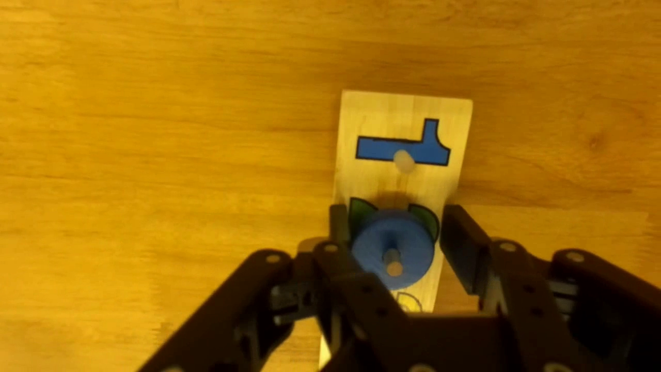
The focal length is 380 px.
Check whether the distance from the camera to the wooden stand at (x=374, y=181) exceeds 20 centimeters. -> No
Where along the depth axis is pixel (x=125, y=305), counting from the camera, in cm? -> Roughly 20.2 centimeters.
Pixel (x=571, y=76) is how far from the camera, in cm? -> Somewhere near 15.7 centimeters.
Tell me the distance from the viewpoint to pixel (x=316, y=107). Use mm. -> Depth: 165 millimeters.
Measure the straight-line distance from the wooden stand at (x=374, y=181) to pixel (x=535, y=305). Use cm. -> I'd say 8.6 centimeters.
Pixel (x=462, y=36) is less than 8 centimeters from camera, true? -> No
